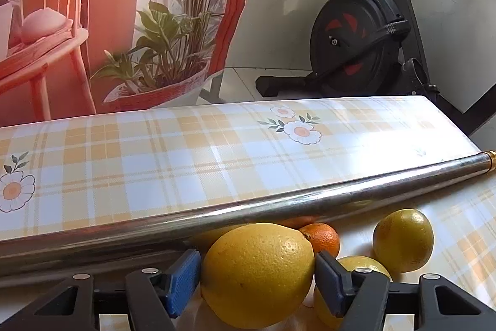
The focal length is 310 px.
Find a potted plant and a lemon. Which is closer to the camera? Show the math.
Potted plant: pixel (161, 69), depth ≈ 67.6 cm
Lemon: pixel (256, 270), depth ≈ 12.9 cm
Depths: 12.9 < 67.6
Answer: lemon
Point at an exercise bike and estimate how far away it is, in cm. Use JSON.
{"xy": [366, 45], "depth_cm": 96.6}
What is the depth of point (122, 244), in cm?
15.5
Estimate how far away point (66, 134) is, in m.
0.234
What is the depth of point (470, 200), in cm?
30.5
